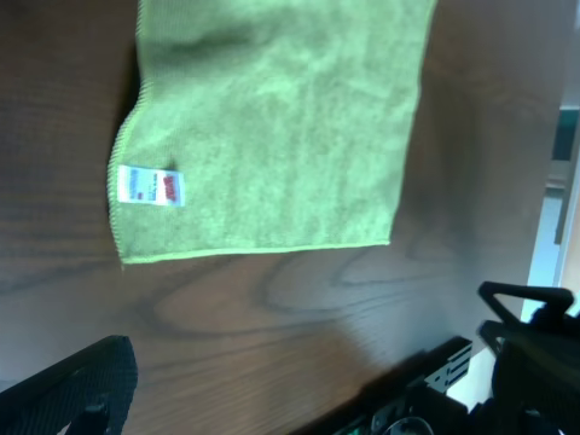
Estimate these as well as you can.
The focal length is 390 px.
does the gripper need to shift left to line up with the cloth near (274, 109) yes
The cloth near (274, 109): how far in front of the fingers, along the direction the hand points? 0.231 metres
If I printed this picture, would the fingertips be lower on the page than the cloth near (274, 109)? yes
